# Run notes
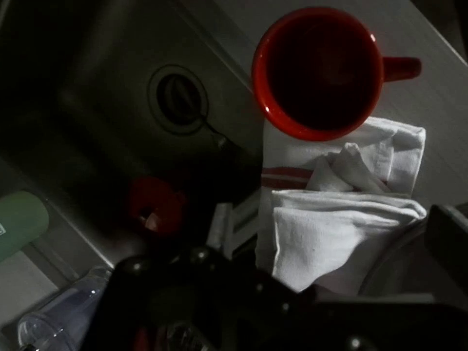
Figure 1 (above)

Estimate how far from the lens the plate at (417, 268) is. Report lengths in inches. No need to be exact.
12
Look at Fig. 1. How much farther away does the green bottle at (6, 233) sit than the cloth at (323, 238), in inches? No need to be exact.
8
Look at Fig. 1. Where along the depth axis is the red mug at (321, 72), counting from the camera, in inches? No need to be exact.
11
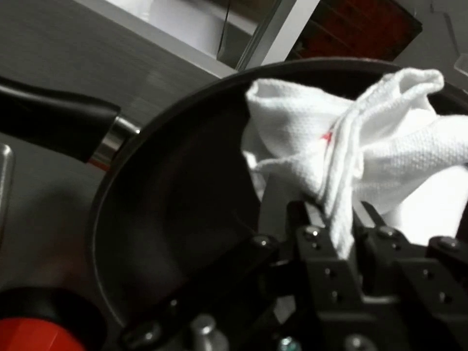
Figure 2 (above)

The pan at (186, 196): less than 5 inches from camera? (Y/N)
N
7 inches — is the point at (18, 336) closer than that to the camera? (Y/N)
N
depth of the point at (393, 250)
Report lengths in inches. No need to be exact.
5
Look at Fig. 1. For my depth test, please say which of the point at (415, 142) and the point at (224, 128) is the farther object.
point at (224, 128)
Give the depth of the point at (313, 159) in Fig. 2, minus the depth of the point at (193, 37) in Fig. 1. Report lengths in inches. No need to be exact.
-16
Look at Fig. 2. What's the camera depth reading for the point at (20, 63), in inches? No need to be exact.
9
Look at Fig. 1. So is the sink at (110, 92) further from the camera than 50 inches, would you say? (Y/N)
N
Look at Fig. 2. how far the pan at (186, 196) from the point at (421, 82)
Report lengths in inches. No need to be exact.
8
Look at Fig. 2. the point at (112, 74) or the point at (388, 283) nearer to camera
point at (388, 283)
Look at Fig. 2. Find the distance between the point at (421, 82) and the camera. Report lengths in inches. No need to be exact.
6
